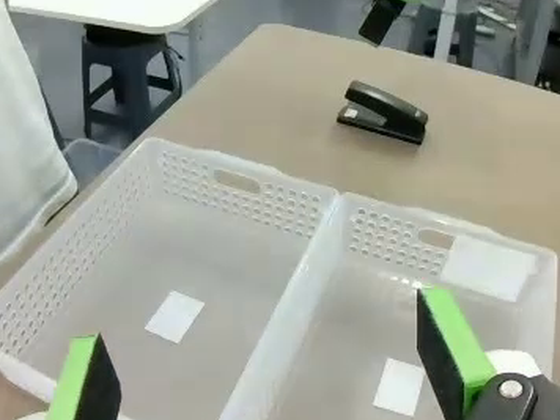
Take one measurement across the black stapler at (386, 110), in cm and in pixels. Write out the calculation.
True size ≈ 5.2 cm
Opposite edges: (379, 133), (391, 95)
Size in pixels = √((391 − 379)² + (133 − 95)²) = 40 px
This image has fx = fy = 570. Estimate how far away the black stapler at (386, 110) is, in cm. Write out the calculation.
Distance = focal length × true size ÷ size in pixels = 570 × 5.2 ÷ 40 = 74.1 cm
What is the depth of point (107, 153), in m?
1.956
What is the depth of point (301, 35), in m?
0.979
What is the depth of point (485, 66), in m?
2.674
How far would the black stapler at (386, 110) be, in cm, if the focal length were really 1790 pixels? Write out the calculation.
Distance = focal length × true size ÷ size in pixels = 1790 × 5.2 ÷ 40 = 232.7 cm
